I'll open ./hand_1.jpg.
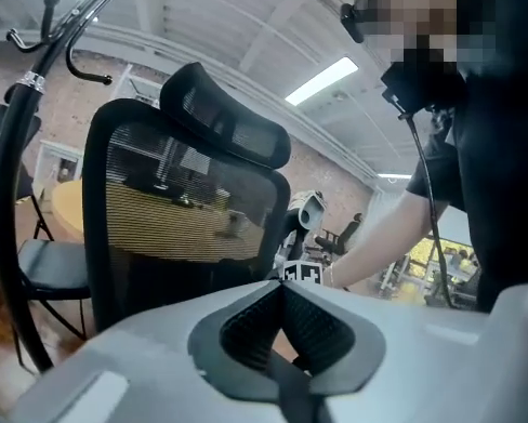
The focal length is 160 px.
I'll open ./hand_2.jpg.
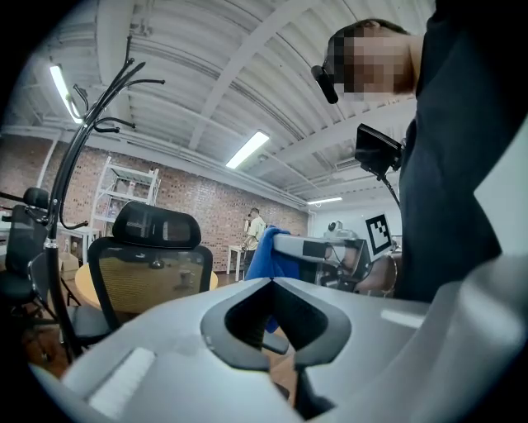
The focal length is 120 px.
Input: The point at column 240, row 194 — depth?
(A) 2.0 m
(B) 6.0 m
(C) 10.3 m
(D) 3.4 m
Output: (D) 3.4 m
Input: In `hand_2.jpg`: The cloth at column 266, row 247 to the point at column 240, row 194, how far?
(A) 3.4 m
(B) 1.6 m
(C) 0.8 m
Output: (A) 3.4 m
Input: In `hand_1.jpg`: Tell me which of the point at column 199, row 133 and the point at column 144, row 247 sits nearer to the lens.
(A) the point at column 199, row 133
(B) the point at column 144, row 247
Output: (B) the point at column 144, row 247
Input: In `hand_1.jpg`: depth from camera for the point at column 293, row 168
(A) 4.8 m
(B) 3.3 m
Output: (B) 3.3 m
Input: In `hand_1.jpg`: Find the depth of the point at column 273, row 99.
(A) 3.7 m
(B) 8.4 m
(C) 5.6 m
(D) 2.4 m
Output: (D) 2.4 m
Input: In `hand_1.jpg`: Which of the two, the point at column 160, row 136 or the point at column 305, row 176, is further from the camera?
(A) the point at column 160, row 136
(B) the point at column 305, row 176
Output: (B) the point at column 305, row 176
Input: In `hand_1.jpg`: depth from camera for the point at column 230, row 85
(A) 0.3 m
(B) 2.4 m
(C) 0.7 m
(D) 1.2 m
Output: (B) 2.4 m
